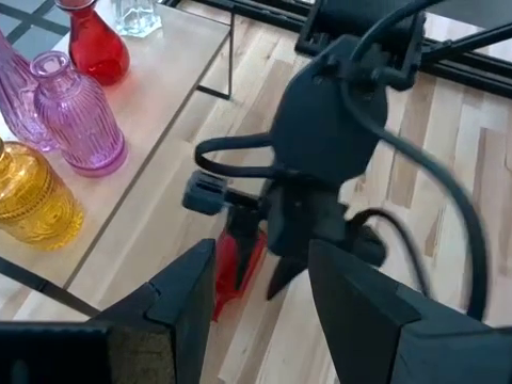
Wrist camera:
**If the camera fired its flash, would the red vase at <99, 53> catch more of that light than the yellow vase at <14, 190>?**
no

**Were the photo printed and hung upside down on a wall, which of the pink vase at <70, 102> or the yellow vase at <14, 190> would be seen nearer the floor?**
the pink vase

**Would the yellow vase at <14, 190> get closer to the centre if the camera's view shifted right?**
no

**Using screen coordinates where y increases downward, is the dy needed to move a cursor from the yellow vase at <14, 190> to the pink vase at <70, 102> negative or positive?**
negative

